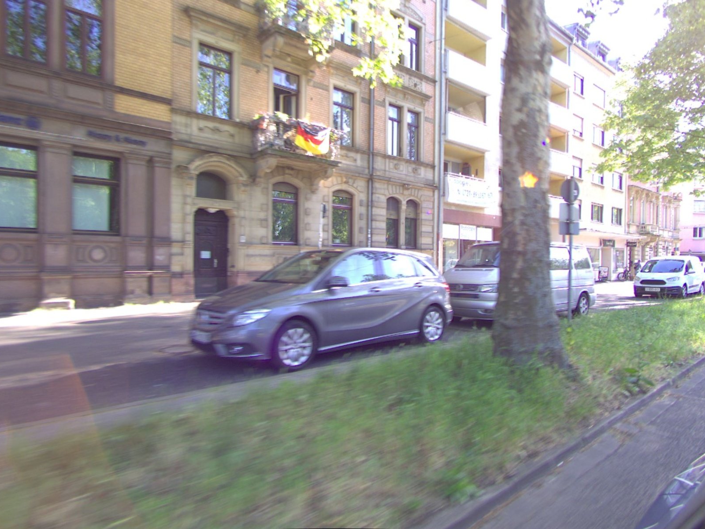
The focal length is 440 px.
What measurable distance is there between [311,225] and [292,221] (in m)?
0.68

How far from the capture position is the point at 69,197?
10739 mm

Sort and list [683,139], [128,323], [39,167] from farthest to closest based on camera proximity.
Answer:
[683,139] → [39,167] → [128,323]

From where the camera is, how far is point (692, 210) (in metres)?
55.1

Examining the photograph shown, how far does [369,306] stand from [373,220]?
11.5m

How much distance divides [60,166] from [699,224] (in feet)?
239

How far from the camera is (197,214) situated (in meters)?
13.4

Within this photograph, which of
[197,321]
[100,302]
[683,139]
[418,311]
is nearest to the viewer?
[197,321]

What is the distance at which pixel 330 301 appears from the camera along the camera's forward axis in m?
5.72

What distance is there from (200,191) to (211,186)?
0.40 metres

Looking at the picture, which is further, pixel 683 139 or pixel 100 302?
pixel 683 139

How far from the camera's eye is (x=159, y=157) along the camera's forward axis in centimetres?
1198

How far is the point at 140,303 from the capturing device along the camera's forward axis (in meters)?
11.6

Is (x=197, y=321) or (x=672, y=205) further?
(x=672, y=205)

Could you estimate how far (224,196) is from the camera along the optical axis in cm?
1418

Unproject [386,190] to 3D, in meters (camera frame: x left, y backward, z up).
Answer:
(-1.35, -17.72, 2.87)

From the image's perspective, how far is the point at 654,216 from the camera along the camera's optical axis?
133 feet

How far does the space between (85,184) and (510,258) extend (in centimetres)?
1116

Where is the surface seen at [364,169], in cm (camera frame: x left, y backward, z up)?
(-44, -1703, 358)

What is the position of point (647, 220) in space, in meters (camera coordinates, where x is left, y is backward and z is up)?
(-25.23, -38.37, 3.66)

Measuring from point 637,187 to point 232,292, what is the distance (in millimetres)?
40704

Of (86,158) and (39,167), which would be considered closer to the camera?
(39,167)

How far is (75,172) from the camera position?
36.8 ft
